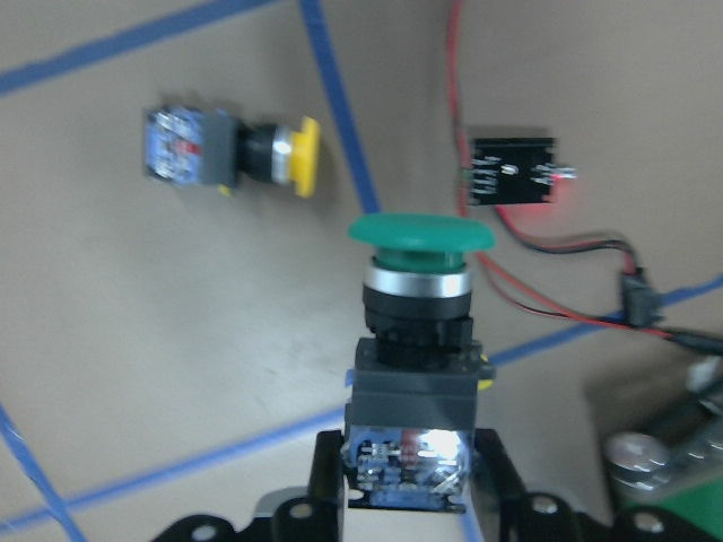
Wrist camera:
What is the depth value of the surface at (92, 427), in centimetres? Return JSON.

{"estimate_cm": 33.7}

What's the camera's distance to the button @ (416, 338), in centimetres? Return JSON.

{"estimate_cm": 12.7}

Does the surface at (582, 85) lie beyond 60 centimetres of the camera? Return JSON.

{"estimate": false}

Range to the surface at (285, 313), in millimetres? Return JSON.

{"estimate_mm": 327}

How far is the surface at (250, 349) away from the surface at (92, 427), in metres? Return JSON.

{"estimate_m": 0.115}

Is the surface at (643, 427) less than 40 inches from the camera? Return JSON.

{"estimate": true}

